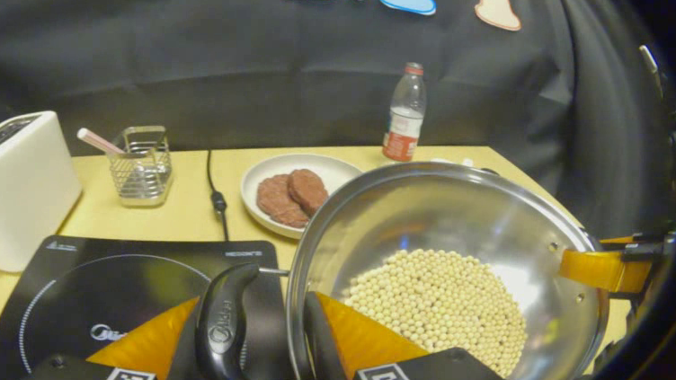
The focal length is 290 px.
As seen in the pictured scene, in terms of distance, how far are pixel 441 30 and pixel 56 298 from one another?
2.748ft

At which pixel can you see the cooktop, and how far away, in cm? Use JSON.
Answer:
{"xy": [98, 296], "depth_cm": 17.6}

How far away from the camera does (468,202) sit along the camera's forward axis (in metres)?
0.27

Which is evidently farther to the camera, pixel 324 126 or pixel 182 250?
pixel 324 126

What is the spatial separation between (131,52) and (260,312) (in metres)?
0.52

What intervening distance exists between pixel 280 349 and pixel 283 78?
0.51m

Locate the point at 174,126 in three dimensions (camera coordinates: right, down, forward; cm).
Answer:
(-32.1, -14.7, 49.3)

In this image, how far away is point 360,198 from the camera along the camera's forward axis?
0.21m

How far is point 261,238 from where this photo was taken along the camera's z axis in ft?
1.23

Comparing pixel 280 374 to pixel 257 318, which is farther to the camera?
pixel 257 318

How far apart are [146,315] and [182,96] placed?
45.4 cm

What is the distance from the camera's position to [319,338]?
10.2cm

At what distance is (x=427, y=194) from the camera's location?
257 millimetres

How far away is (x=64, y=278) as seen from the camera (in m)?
0.17

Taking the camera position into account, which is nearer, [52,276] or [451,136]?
[52,276]

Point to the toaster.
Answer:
[4, 201]

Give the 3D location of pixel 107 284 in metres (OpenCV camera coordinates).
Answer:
(-0.204, 0.108, 0.189)

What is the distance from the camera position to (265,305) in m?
0.23

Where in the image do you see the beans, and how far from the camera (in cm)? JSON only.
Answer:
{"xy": [440, 309], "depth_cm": 20.9}

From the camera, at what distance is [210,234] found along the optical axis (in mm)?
361
